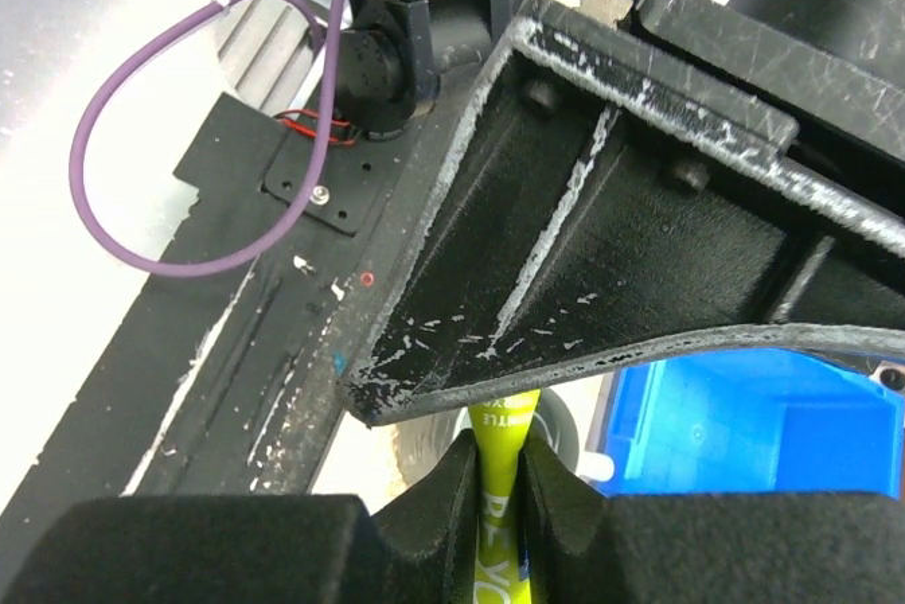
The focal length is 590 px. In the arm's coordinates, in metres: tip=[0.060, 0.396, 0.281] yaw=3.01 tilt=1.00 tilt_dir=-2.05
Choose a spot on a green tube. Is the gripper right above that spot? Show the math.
Green tube: at (502, 416)
Where the gripper would land: (303, 410)
Gap right in the image ≈ -0.016 m, ignoring height (the point only appears right of the landing spot because of the viewpoint)
Gap up in the image ≈ 0.005 m
Image right, in the arm's axes = (cos(yaw), sin(yaw)) = (cos(3.01), sin(3.01)) = (-0.991, 0.131)
Image up, in the arm's axes = (-sin(yaw), cos(yaw)) = (-0.131, -0.991)
Move = gap right · image right + gap up · image up = -0.016 · (-0.991, 0.131) + 0.005 · (-0.131, -0.991) = (0.015, -0.007) m
New position = tip + move = (0.060, 0.396) + (0.015, -0.007) = (0.075, 0.389) m
Distance to move = √(0.015² + (-0.007)²) = 0.017 m
Lined up (within 0.02 m)? 0.017 < 0.02, so yes
